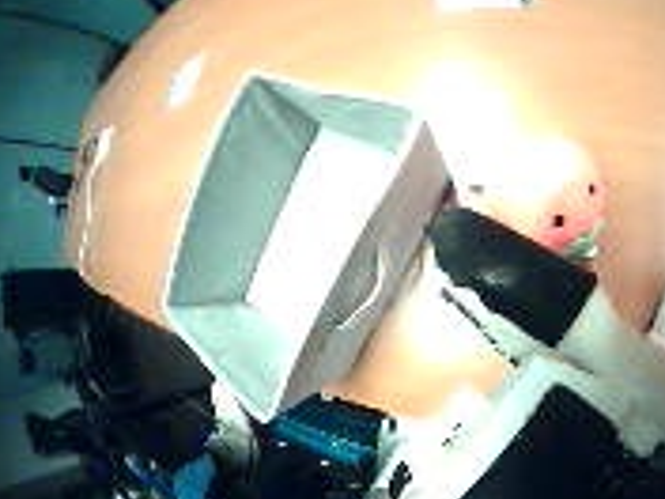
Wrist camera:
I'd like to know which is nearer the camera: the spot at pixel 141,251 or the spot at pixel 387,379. spot at pixel 387,379
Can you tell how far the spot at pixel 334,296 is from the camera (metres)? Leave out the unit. 0.245
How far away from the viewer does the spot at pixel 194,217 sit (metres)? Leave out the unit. 0.358
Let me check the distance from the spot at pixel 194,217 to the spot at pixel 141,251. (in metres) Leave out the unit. 0.585
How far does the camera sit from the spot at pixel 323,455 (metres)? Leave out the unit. 0.451
